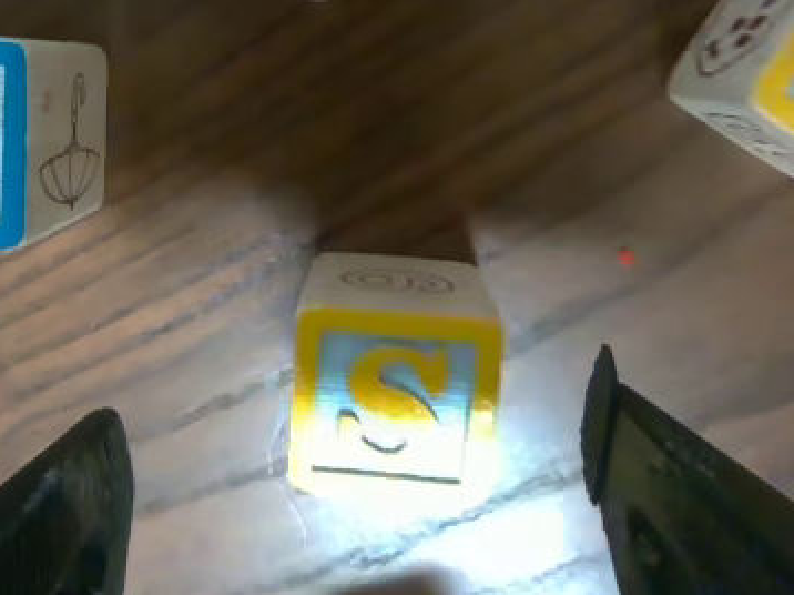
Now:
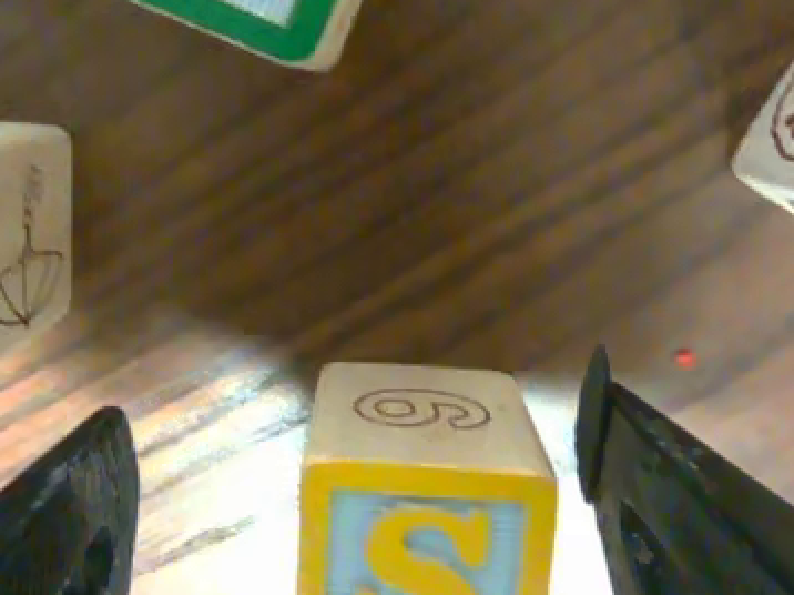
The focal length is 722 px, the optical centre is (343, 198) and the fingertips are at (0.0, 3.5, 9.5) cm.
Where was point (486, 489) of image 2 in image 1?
[446, 332]
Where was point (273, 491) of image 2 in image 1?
[273, 366]
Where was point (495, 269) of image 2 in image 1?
[465, 174]
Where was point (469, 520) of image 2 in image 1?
[431, 357]
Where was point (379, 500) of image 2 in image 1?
[360, 342]
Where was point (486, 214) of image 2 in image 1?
[459, 126]
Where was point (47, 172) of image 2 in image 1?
[89, 81]
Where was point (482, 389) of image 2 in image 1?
[449, 272]
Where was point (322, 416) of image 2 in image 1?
[314, 287]
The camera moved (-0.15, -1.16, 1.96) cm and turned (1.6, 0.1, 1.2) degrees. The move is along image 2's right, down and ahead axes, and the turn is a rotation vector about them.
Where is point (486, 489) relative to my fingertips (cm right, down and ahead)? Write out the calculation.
Same point in image 1: (446, 332)
Lens distortion: small
Without the rotation = (446, 332) rotated by (-1.6, -0.1, -1.2) degrees = (448, 351)
Shift in y = 351 - 489 = -138 px
Pixels from centre = 351 - 198 = 153 px
Depth = (focal length * move down - pixels from centre * move ahead) / shift = (722 * (-1.16) - 153 * 1.96) / (-138) = (-837.52 - 299.88) / (-138) = -1137.4 / (-138) = 8.2 cm
Right of the camera = (x - centre x) * depth / focal length = (486 - 343) * 8.2 / 722 = 1.6 cm
Down from the camera = (y - centre y) * depth / focal length = (489 - 198) * 8.2 / 722 = 3.3 cm
Offset = (right, down, depth) - fingertips = (1.6, 3.3, 8.2) - (0.0, 3.5, 9.5) = (1.6, -0.2, -1.3) cm
Between the fingers? yes
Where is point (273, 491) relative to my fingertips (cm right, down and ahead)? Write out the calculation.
Same point in image 1: (273, 366)
Lens distortion: small
Without the rotation = (273, 366) rotated by (-1.6, -0.1, -1.2) degrees = (275, 389)
Shift in y = 389 - 491 = -102 px
Pixels from centre = 389 - 198 = 191 px
Depth = (focal length * move down - pixels from centre * move ahead) / shift = (722 * (-1.16) - 191 * 1.96) / (-102) = (-837.52 - 374.36) / (-102) = -1211.88 / (-102) = 11.9 cm
Right of the camera = (x - centre x) * depth / focal length = (273 - 343) * 11.9 / 722 = -1.2 cm
Down from the camera = (y - centre y) * depth / focal length = (491 - 198) * 11.9 / 722 = 4.8 cm
Offset = (right, down, depth) - fingertips = (-1.2, 4.8, 11.9) - (0.0, 3.5, 9.5) = (-1.2, 1.3, 2.4) cm
Between the fingers? no
